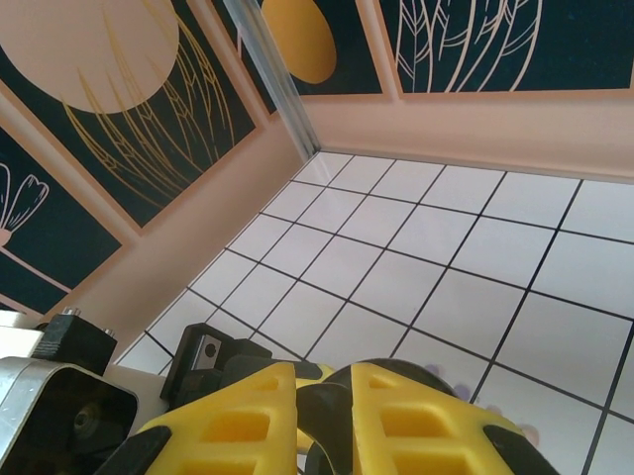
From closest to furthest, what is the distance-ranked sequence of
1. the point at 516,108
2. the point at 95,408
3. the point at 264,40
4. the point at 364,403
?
1. the point at 364,403
2. the point at 95,408
3. the point at 516,108
4. the point at 264,40

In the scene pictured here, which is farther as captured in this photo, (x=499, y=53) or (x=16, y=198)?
(x=16, y=198)

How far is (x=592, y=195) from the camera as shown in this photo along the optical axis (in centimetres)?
50.2

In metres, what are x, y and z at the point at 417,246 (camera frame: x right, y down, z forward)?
(0.144, 0.008, 0.560)

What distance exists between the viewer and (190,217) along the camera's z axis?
29.61 inches

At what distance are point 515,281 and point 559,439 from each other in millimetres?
177

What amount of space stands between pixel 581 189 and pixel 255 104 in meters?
0.596

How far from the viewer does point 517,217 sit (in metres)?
0.526

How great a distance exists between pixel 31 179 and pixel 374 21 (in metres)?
0.562

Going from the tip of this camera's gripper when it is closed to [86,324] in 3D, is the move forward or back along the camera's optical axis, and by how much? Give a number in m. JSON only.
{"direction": "forward", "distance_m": 0.033}

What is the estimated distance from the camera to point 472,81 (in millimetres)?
565

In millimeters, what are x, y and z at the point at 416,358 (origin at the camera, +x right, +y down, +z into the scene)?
(114, 133, 444)

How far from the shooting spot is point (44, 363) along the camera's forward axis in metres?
0.106

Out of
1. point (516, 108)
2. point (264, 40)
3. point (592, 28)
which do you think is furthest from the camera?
point (264, 40)

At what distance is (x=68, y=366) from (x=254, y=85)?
772 millimetres

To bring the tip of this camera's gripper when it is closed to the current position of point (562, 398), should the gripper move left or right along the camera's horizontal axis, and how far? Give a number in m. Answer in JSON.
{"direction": "right", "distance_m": 0.227}

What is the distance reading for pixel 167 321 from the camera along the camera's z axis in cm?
66.3

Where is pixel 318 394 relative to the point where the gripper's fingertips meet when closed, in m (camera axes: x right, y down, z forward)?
(-0.002, 0.002, 0.001)

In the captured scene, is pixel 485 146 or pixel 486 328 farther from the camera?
pixel 485 146

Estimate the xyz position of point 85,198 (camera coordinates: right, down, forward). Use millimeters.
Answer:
(-369, -69, 621)

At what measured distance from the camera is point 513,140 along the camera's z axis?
0.589m

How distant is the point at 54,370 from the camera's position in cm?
10.2

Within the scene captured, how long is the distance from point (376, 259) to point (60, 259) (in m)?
0.495

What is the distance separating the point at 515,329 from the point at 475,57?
367 mm

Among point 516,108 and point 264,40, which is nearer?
point 516,108

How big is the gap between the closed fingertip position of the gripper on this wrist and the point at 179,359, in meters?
0.097

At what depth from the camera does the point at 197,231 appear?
2.512 ft
